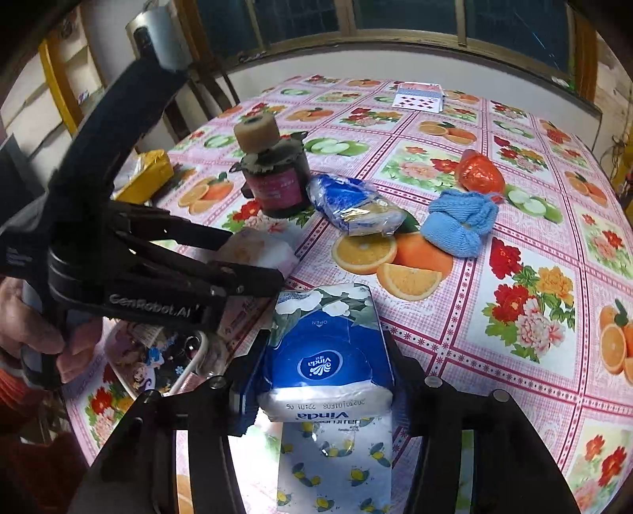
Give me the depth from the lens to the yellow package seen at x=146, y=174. Approximately 267 millimeters.
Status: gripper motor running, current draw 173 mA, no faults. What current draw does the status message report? 173 mA
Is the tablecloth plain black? No, it's patterned
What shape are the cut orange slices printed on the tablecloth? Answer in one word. Round
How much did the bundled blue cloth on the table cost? Can't tell from the photo
